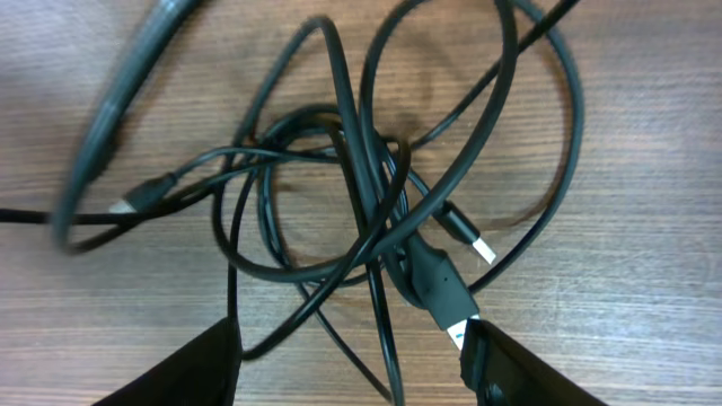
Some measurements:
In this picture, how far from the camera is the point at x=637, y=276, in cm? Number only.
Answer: 17
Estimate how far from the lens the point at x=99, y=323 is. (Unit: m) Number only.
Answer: 0.20
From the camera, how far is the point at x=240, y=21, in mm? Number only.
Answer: 146
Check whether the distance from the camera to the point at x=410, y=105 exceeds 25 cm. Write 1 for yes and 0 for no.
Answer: 0
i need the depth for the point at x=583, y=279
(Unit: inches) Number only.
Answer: 7
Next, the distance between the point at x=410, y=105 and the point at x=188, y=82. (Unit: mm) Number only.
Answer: 94
